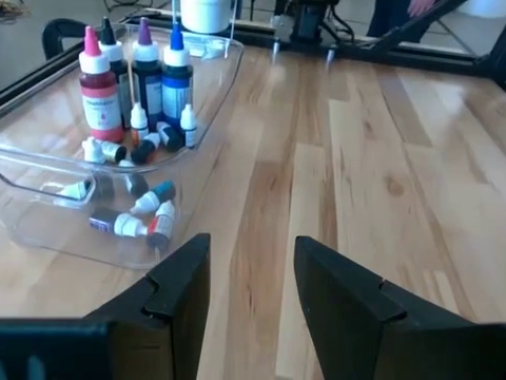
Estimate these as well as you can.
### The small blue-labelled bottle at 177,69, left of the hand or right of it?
It's left for the small blue-labelled bottle at 177,69.

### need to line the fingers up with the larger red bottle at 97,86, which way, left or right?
Confirmed: left.

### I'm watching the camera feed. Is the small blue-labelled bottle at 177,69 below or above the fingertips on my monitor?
The small blue-labelled bottle at 177,69 appears above the fingertips in the frame.

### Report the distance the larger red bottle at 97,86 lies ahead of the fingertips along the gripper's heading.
10 inches ahead.

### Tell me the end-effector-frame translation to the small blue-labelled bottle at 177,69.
The gripper should go 3 inches left, 2 inches up and 11 inches forward.

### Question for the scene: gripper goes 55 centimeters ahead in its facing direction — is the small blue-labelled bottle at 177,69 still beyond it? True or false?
false

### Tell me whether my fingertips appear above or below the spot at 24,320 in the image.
The fingertips appear above the spot at 24,320 in the image.

